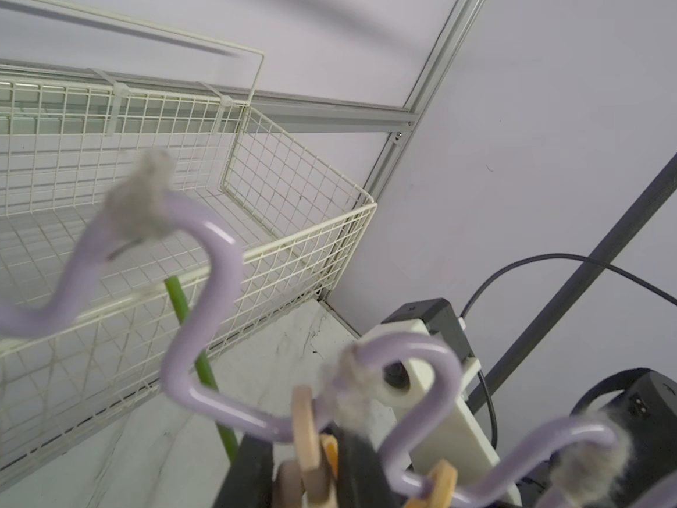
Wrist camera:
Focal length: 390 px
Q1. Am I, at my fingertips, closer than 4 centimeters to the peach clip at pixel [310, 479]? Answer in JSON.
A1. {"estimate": true}

